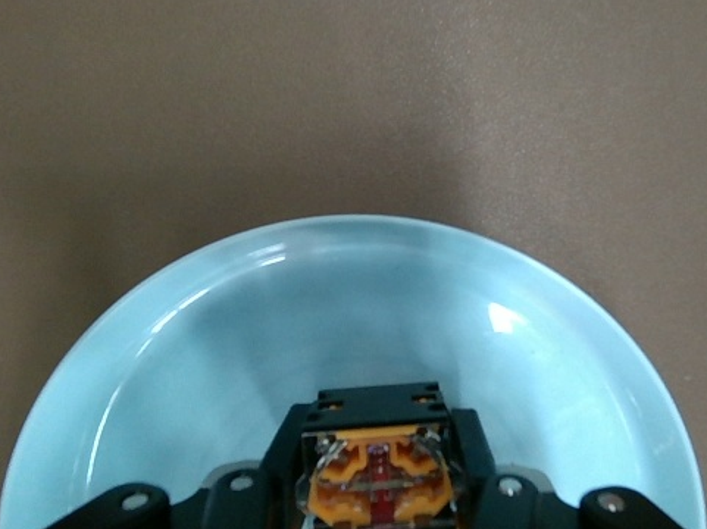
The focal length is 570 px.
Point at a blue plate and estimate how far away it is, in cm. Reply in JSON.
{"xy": [180, 385], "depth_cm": 14.9}
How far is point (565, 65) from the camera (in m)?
0.156
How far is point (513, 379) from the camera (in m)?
0.157
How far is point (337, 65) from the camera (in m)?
0.152
